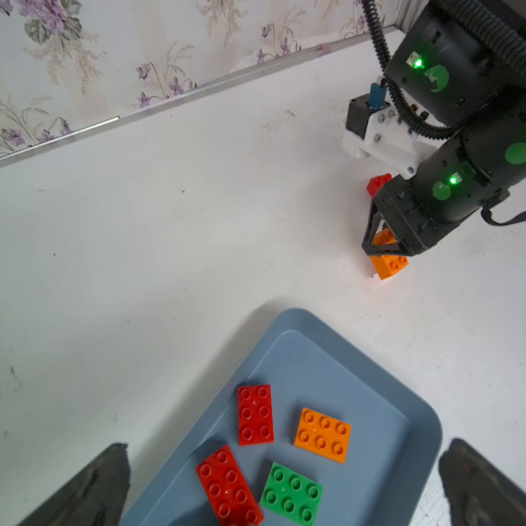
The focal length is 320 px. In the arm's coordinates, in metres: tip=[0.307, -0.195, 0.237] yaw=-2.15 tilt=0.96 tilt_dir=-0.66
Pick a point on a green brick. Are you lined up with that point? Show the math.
Green brick: at (292, 494)
Where the gripper would land if lowered straight down: (262, 455)
Offset right in the picture ≈ 0.025 m
Offset up in the picture ≈ -0.028 m
Picture right, in the arm's axes = (cos(yaw), sin(yaw)) = (cos(-2.15), sin(-2.15)) = (-0.547, -0.837)
Picture up, in the arm's axes = (-sin(yaw), cos(yaw)) = (0.837, -0.547)
Move = offset right * picture right + offset up * picture up = 0.025 * (-0.547, -0.837) + (-0.028) * (0.837, -0.547) = (-0.037, -0.006) m
Target = tip + move = (0.307, -0.195) + (-0.037, -0.006) = (0.270, -0.201) m
Distance to move = sqrt((-0.037)^2 + (-0.006)^2) = 0.037 m
Lined up (within 0.02 m)? 0.037 >= 0.02, so no
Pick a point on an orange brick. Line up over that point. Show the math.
Orange brick: at (323, 433)
Where the gripper would land if lowered straight down: (262, 455)
Offset right in the picture ≈ 0.055 m
Offset up in the picture ≈ 0.017 m
Picture right, in the arm's axes = (cos(yaw), sin(yaw)) = (cos(-2.15), sin(-2.15)) = (-0.547, -0.837)
Picture up, in the arm's axes = (-sin(yaw), cos(yaw)) = (0.837, -0.547)
Move = offset right * picture right + offset up * picture up = 0.055 * (-0.547, -0.837) + 0.017 * (0.837, -0.547) = (-0.016, -0.055) m
Target = tip + move = (0.307, -0.195) + (-0.016, -0.055) = (0.291, -0.250) m
Distance to move = sqrt((-0.016)^2 + (-0.055)^2) = 0.057 m
Lined up before the move (within 0.02 m)? 0.057 >= 0.02, so no
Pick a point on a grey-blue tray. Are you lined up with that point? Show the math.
Grey-blue tray: at (320, 374)
Where the gripper would land if lowered straight down: (262, 455)
Offset right in the picture ≈ 0.059 m
Offset up in the picture ≈ 0.072 m
Picture right, in the arm's axes = (cos(yaw), sin(yaw)) = (cos(-2.15), sin(-2.15)) = (-0.547, -0.837)
Picture up, in the arm's axes = (-sin(yaw), cos(yaw)) = (0.837, -0.547)
Move = offset right * picture right + offset up * picture up = 0.059 * (-0.547, -0.837) + 0.072 * (0.837, -0.547) = (0.028, -0.089) m
Target = tip + move = (0.307, -0.195) + (0.028, -0.089) = (0.335, -0.284) m
Distance to move = sqrt(0.028^2 + (-0.089)^2) = 0.093 m
Lined up (within 0.02 m)? 0.093 >= 0.02, so no
